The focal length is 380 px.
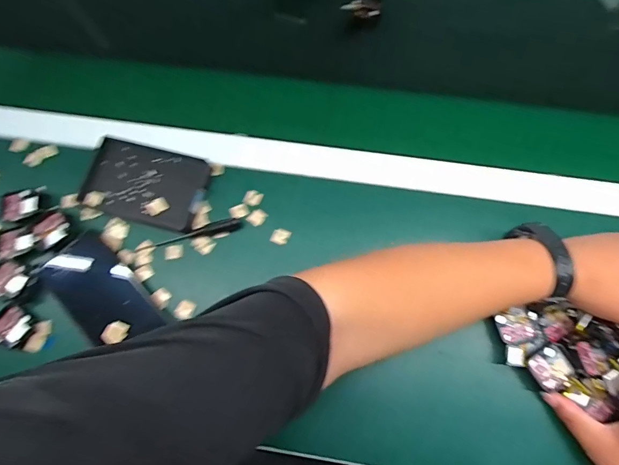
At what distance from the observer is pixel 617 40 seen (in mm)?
861

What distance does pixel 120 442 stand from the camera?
0.19 m

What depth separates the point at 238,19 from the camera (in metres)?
0.79

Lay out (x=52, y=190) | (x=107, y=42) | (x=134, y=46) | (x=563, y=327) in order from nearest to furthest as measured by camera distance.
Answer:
(x=563, y=327)
(x=52, y=190)
(x=107, y=42)
(x=134, y=46)

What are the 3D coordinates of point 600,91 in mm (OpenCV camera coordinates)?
(809, -392, 995)

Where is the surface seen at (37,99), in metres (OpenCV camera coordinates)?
(-0.634, -0.311, 0.938)

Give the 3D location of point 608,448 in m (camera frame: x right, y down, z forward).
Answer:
(0.276, 0.199, 0.329)

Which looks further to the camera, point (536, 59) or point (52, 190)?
point (536, 59)

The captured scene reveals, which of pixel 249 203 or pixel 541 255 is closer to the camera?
pixel 541 255

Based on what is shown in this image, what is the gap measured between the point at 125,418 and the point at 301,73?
875mm

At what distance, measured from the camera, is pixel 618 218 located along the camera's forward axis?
439 millimetres

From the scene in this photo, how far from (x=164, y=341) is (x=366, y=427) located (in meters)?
0.32

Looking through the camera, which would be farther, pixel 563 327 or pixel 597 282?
pixel 563 327

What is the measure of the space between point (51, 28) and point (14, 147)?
567mm

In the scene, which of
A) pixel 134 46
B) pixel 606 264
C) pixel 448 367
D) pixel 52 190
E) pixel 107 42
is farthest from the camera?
pixel 134 46

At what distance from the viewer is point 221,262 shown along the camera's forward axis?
1.516ft

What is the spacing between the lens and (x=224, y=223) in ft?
1.46

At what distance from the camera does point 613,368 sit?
0.35m

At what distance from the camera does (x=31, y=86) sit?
2.927 ft

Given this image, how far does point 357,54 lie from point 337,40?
0.07 metres

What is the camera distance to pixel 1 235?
0.47 metres

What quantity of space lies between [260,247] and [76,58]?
2.903 ft

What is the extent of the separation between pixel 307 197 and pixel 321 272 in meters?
0.24
